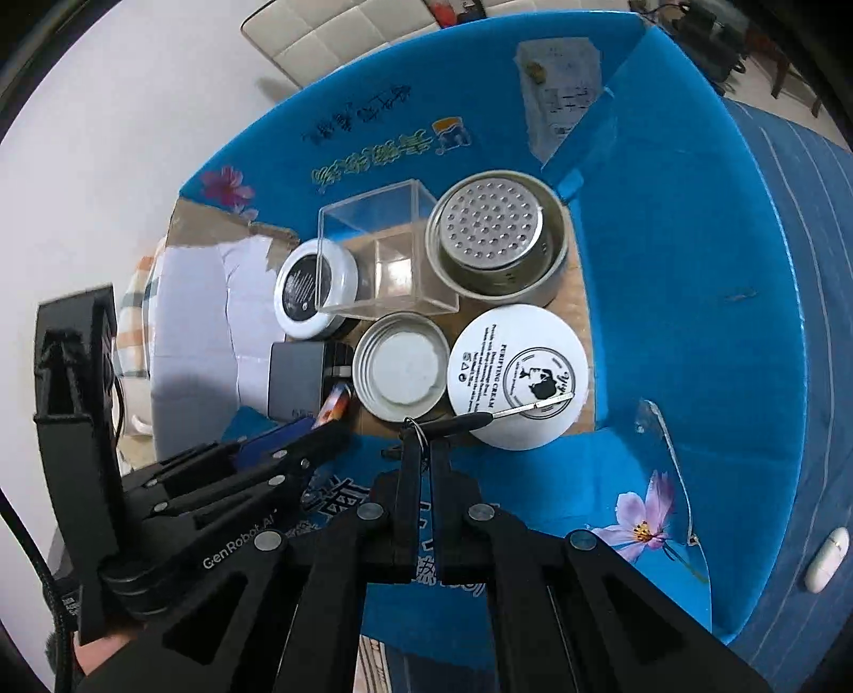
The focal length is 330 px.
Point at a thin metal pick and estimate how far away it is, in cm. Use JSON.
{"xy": [512, 411], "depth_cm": 13.7}
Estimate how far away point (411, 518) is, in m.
0.080
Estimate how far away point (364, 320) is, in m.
0.222
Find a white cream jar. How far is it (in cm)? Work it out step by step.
Position in the image: (520, 373)
Opposite edges: (476, 412), (574, 332)
Span in pixels = √((574 − 476)² + (412 − 332)²) = 127 px
Actual span ≈ 5.5 cm
Depth = focal length × actual span ÷ span in pixels = 330 × 5.5 ÷ 127 = 14.3 cm
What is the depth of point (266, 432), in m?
0.166
